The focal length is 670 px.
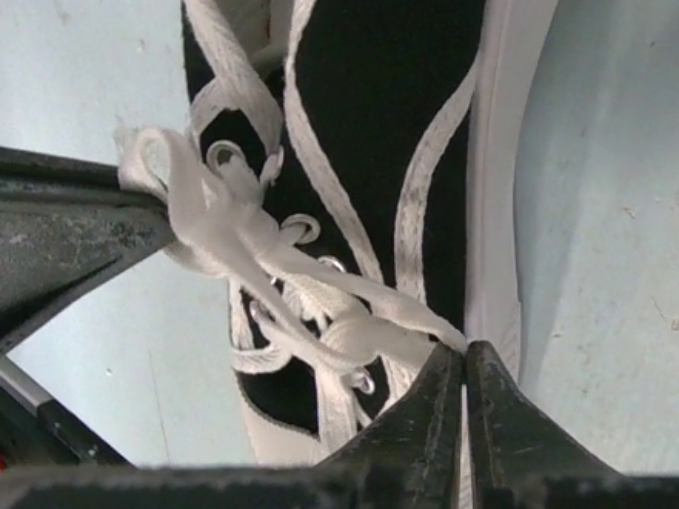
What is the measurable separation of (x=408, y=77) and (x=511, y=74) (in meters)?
0.033

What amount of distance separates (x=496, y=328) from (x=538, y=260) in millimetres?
24

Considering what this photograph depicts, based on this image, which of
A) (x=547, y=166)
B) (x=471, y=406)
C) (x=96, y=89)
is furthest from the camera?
(x=96, y=89)

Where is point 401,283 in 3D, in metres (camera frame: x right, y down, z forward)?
(0.014, 0.006, 0.146)

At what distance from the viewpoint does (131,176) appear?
0.529ft

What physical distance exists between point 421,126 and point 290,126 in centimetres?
2.7

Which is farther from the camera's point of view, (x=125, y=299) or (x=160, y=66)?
(x=125, y=299)

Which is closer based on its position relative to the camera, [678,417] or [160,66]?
[678,417]

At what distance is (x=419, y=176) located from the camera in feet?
0.441

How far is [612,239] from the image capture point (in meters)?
0.163

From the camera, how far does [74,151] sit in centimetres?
32.6

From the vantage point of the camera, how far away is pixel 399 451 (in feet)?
0.280

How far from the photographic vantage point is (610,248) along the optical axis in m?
0.164

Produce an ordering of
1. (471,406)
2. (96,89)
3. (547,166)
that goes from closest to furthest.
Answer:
(471,406), (547,166), (96,89)

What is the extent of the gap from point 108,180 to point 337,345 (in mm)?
64

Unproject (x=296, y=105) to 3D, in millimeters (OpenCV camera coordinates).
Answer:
(-8, -30, 138)

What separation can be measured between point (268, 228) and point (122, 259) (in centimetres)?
4.1

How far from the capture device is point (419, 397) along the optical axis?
4.20 inches

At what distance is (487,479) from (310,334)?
89mm

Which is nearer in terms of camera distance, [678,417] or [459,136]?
[459,136]

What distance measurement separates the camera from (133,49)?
0.924 feet

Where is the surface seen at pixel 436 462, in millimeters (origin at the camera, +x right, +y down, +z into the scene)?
(12, 26, 81)

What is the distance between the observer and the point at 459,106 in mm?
132
